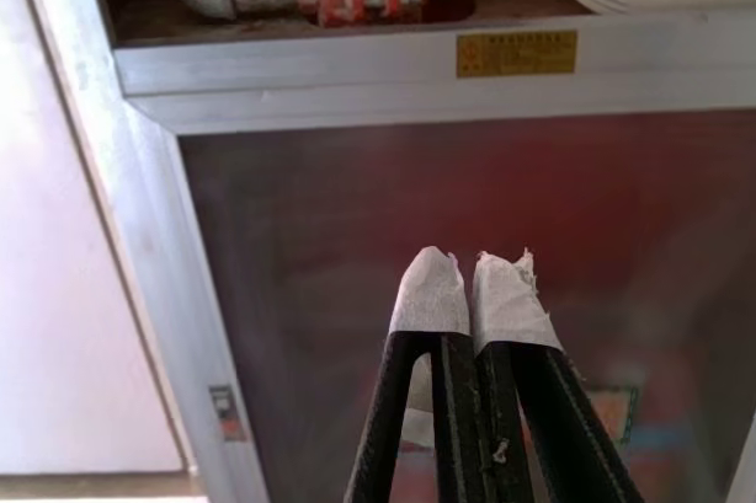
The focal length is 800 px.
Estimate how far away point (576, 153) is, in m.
0.679
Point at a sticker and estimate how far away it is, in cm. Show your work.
Pixel: (533, 53)
Endpoints: (457, 56), (575, 51)
Apparent size = √((575 − 457)² + (56 − 51)²) = 118 px
Physical size ≈ 9.1 cm
Depth = focal length × physical size ÷ apparent size = 800 × 9.1 ÷ 118 = 61.7 cm
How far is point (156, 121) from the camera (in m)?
0.662
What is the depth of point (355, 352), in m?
0.825
